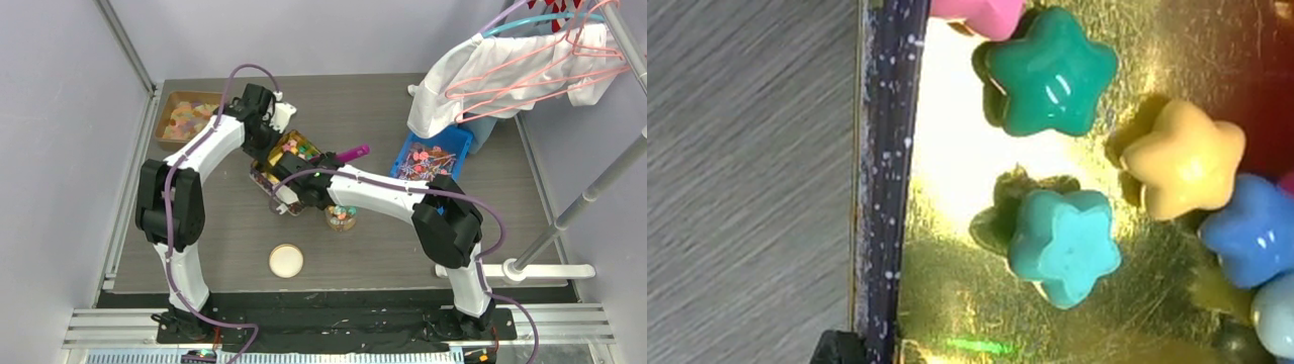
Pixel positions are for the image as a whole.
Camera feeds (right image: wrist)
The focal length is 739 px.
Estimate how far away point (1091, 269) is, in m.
0.159
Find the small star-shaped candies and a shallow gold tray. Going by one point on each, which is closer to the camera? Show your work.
Small star-shaped candies: pixel (1051, 70), depth: about 14.1 cm
Shallow gold tray: pixel (1003, 296), depth: about 16.9 cm
Comparison: 14.1 < 16.9
Closer: small star-shaped candies
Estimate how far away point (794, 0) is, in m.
0.191
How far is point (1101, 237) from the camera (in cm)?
15.6
